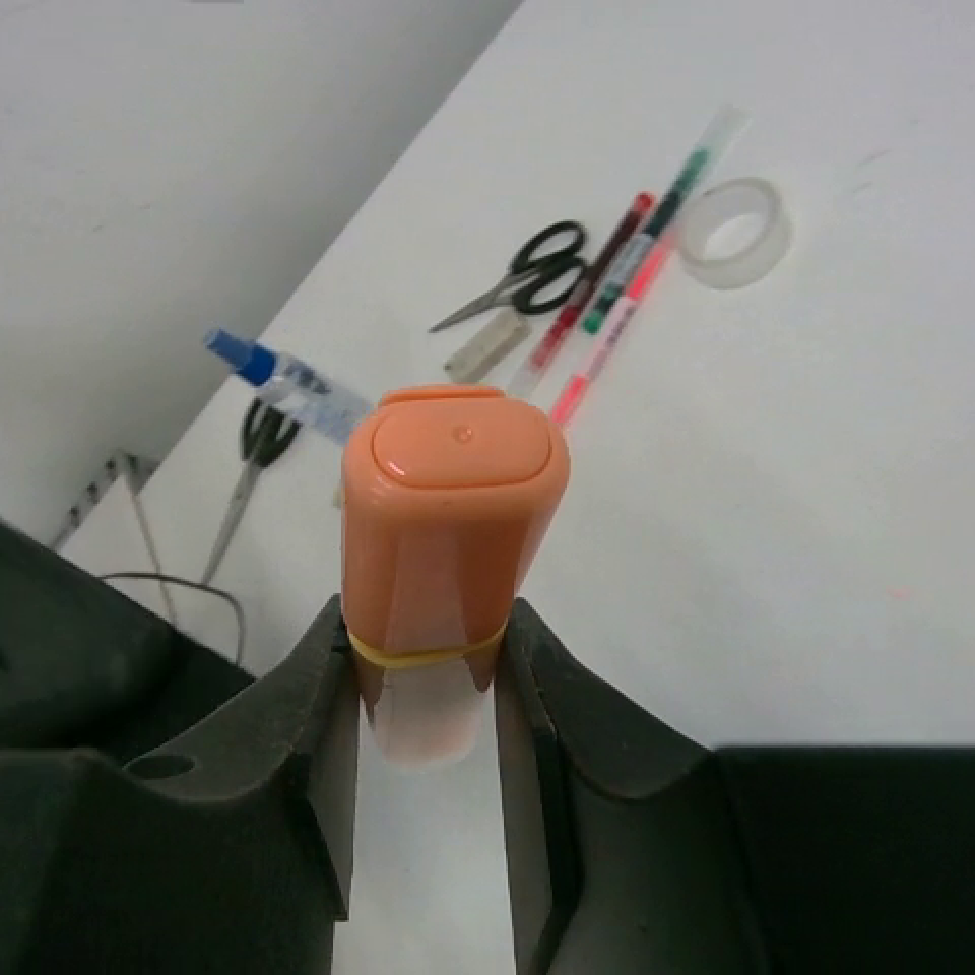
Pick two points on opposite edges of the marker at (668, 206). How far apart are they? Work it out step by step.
Physical size ~ 14.0 cm
Edges: (583, 326), (736, 111)
Size in the image = sqrt((736 - 583)**2 + (326 - 111)**2) = 264 px
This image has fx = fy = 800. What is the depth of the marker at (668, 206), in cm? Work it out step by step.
Depth = focal length * physical size / size in the image = 800 * 14.0 / 264 = 42.4 cm
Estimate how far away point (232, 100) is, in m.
0.63
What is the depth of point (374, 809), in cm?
40.0
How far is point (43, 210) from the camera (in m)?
0.61
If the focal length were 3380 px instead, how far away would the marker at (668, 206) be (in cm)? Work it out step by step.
Depth = focal length * physical size / size in the image = 3380 * 14.0 / 264 = 179.2 cm
